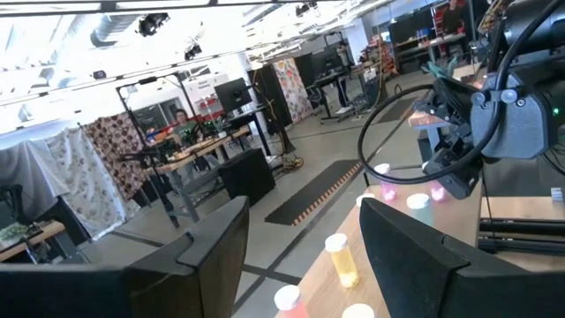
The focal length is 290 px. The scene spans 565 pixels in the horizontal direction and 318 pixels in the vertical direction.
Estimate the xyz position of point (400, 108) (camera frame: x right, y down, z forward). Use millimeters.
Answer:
(2055, -940, 5042)

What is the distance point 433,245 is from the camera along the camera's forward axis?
0.226 feet

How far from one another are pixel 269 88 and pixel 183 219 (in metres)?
2.260

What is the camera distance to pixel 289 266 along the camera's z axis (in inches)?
82.27

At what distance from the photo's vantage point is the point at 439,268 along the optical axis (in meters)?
0.063

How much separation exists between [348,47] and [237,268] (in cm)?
575.2

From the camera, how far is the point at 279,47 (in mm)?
5327

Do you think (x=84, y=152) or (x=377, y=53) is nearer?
(x=84, y=152)

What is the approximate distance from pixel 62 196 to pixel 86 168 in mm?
439

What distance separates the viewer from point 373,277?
0.345 m

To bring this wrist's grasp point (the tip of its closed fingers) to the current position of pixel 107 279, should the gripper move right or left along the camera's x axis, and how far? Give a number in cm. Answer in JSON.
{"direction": "left", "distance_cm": 3.1}

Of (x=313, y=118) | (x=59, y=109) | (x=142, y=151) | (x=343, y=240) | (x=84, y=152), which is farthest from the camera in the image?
(x=313, y=118)

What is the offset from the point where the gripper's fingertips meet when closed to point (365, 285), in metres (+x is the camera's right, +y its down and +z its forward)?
(0.087, 0.129, 0.230)

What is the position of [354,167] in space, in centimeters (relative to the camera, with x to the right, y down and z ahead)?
(84.0, 7.2, 342.3)

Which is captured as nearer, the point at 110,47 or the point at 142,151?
the point at 142,151

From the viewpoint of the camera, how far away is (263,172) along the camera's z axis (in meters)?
3.706

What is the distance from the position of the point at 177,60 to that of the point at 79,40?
137.4cm

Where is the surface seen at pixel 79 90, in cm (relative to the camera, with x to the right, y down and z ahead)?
(-299.3, -103.2, 412.5)

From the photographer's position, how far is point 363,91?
5389 millimetres

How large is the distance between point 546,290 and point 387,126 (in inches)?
181.06

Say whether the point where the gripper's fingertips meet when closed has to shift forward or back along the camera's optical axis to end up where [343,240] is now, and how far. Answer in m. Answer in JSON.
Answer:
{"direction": "forward", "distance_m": 0.232}

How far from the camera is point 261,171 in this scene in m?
3.696

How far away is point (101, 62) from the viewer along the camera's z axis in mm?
4202

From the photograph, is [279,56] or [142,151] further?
[279,56]

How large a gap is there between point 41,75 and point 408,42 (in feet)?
18.701

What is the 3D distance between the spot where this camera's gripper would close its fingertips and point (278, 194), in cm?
339.7

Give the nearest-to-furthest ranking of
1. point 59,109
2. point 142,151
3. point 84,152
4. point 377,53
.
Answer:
point 142,151 → point 84,152 → point 59,109 → point 377,53
